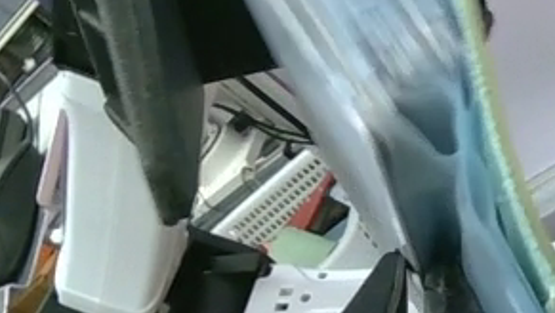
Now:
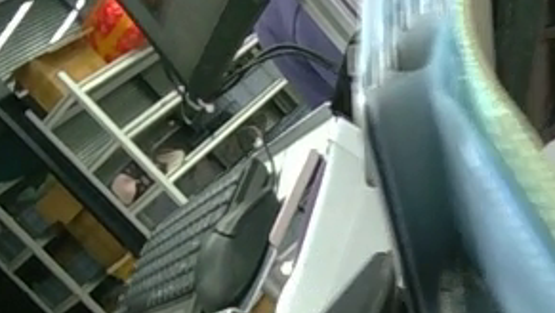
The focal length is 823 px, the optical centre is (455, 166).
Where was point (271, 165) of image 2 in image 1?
[26, 113]
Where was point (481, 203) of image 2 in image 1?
moved
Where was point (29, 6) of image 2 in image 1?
out of view
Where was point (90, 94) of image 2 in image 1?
out of view
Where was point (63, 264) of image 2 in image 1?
out of view
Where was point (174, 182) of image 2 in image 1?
out of view
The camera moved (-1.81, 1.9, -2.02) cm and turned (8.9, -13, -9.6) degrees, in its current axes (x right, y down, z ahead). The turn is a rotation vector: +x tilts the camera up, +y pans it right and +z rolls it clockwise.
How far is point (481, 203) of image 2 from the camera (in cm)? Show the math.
Same point in image 1: it moved, so can't triangulate
Depth ≈ 11.0 cm
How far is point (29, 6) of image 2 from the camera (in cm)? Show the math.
Same point in image 1: out of view, so can't triangulate
Depth ≈ 436.5 cm
